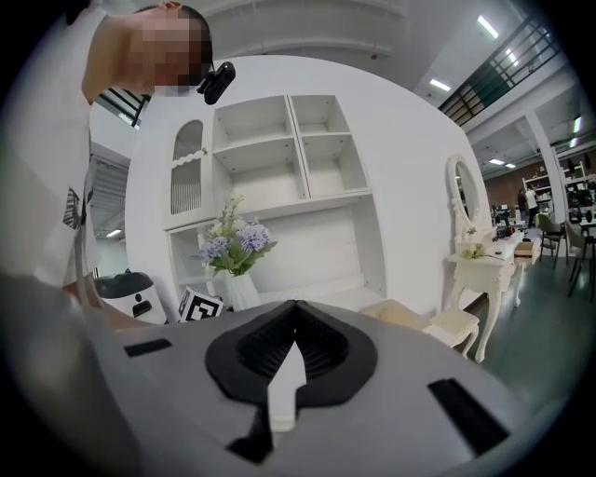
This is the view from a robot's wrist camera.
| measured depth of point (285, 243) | 32.6 inches |
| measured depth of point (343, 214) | 33.0 inches |
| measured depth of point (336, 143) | 25.9 inches |
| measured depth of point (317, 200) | 22.6 inches |
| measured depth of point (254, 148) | 23.5 inches |
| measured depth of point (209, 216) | 20.8 inches |
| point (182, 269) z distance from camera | 22.5 inches |
